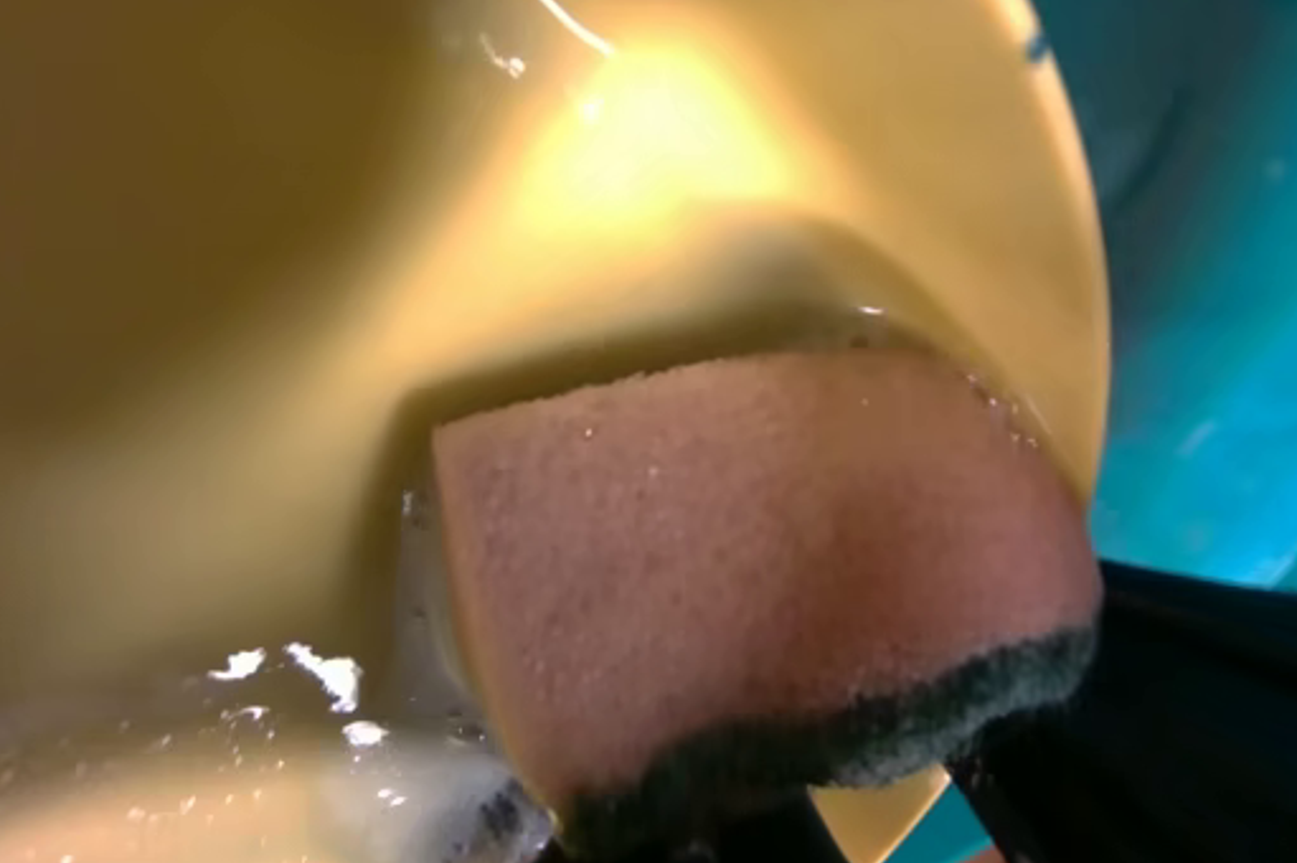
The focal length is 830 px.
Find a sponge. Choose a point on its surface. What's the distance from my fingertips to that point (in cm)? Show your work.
Where the fingertips would meet: at (681, 734), depth: about 9.5 cm
Sponge: at (777, 587), depth: about 7.5 cm
Ahead = object depth - fingertip depth = 7.5 - 9.5 = -2.0 cm
Right of the fingertips: about 0.9 cm
Down from the fingertips: about -2.1 cm
Straight-line distance = sqrt(ahead^2 + right^2 + down^2) = sqrt((-2.0)^2 + 0.9^2 + (-2.1)^2) = 3.0 cm
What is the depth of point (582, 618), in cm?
7.1
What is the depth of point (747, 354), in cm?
8.1
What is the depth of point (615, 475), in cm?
7.5
